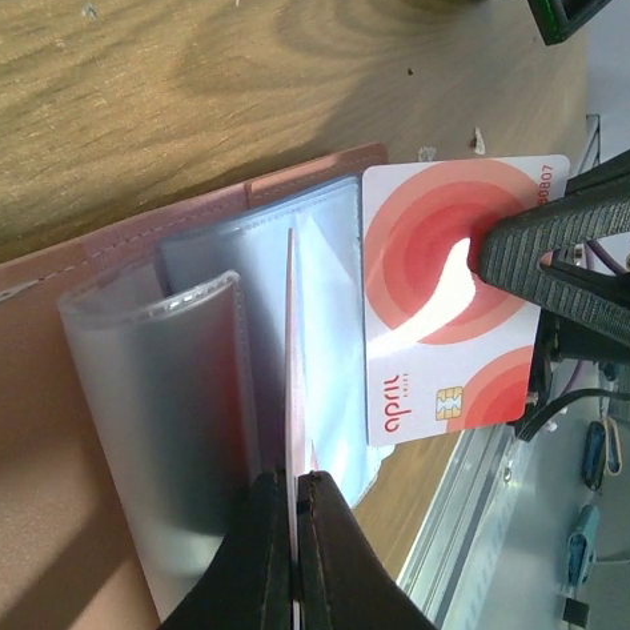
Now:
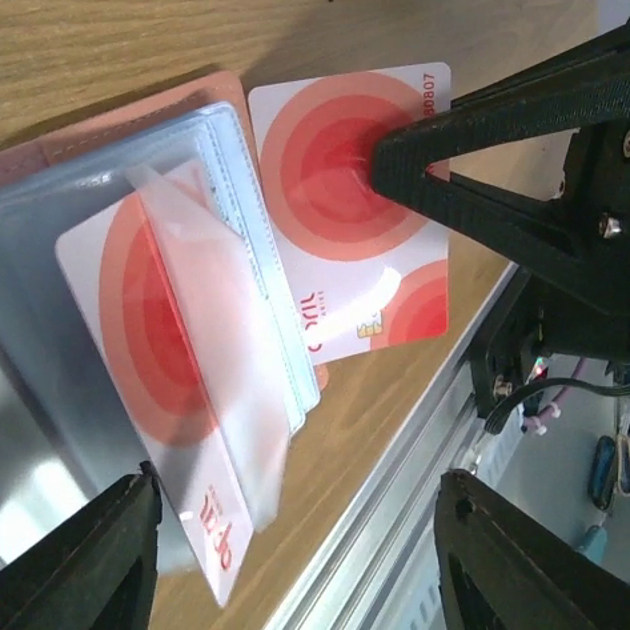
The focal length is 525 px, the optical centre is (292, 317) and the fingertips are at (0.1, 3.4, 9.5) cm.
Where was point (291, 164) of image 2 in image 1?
[395, 245]
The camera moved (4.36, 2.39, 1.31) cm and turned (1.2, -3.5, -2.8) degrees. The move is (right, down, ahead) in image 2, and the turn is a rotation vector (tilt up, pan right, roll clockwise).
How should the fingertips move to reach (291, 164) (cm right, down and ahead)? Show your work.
In image 1: (395, 245)
Lens distortion: small
Without the rotation = (395, 245) rotated by (-1.2, 3.5, 2.8) degrees = (432, 261)
Shift in x = 432 - 291 = 141 px
Pixels from centre = 432 - 292 = 140 px
Depth = (focal length × move right - pixels from centre × move ahead) / shift = (525 × 4.36 - 140 × 1.31) / 141 = (2289 - 183.4) / 141 = 2105.6 / 141 = 14.9 cm
Right of the camera = (x - centre x) × depth / focal length = (291 - 292) × 14.9 / 525 = 0.0 cm
Down from the camera = (y - centre y) × depth / focal length = (164 - 317) × 14.9 / 525 = -4.3 cm
Offset = (right, down, depth) - fingertips = (0.0, -4.3, 14.9) - (0.1, 3.4, 9.5) = (-0.1, -7.7, 5.4) cm
Between the fingers? no
